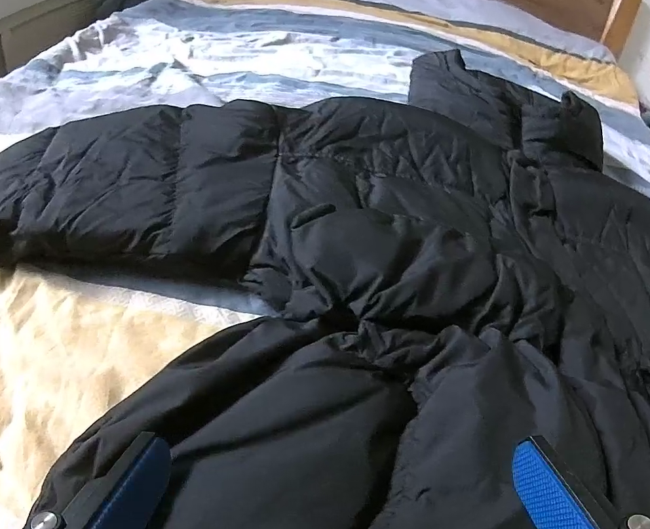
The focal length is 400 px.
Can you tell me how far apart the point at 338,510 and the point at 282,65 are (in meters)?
0.681

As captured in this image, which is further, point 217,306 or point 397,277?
point 217,306

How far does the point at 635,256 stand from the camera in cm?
32.9

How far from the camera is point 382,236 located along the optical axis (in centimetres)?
24.3

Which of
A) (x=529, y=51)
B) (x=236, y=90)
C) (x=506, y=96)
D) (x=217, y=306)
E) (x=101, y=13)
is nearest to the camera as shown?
(x=217, y=306)

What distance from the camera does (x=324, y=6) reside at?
3.703ft

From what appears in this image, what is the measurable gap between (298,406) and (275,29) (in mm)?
936

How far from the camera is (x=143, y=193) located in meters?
0.278

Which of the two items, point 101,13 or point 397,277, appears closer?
point 397,277

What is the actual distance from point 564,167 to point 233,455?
0.475 m

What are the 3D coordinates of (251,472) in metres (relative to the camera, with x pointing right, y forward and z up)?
(-0.030, 0.141, -0.080)

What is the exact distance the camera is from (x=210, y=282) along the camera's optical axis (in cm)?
27.5

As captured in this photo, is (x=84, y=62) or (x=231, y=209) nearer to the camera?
(x=231, y=209)

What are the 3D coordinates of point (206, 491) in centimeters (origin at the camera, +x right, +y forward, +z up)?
(-4.8, 13.6, -8.7)

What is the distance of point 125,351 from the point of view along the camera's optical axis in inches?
9.14

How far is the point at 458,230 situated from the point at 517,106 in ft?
1.013

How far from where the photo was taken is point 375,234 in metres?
0.243

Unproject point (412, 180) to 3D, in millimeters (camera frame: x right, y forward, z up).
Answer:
(75, 340, 74)

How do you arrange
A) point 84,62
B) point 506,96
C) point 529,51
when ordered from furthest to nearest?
point 529,51, point 84,62, point 506,96

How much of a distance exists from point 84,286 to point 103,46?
751 millimetres

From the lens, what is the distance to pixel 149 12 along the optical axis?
2.864ft

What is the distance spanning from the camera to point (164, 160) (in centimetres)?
30.6

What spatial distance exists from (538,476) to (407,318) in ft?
0.440
